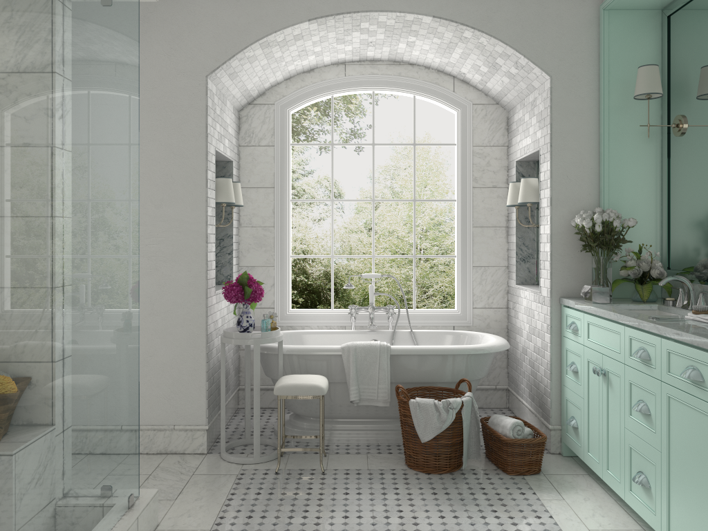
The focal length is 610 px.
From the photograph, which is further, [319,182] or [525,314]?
[319,182]

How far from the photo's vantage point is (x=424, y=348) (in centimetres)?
458

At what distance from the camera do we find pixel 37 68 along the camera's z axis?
2210 mm

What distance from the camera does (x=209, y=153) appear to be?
449 cm

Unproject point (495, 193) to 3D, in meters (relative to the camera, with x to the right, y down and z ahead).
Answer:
(1.31, -0.42, 5.66)

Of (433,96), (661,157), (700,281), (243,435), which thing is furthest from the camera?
(433,96)

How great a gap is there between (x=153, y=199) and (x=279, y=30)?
1.53m

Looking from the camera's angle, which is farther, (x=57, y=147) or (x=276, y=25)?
(x=276, y=25)

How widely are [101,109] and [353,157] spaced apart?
8122 millimetres

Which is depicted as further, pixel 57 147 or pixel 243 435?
pixel 243 435

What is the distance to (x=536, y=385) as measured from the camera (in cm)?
478

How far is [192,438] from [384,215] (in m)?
6.80

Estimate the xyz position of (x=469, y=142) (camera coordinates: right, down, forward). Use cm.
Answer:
(107, -90, 566)

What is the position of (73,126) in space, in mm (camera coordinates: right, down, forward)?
(-1141, -459, 2492)

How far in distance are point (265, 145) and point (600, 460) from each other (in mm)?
3742

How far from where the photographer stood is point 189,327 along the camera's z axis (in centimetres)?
445

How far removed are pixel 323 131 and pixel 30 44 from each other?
8.71 metres

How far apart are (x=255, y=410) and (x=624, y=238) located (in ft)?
9.15

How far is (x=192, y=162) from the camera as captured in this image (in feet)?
14.6

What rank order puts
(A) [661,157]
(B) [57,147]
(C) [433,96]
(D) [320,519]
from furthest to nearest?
(C) [433,96] → (A) [661,157] → (D) [320,519] → (B) [57,147]

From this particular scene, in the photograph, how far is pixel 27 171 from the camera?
214cm

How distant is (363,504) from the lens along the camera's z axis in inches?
142

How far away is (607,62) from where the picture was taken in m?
4.40
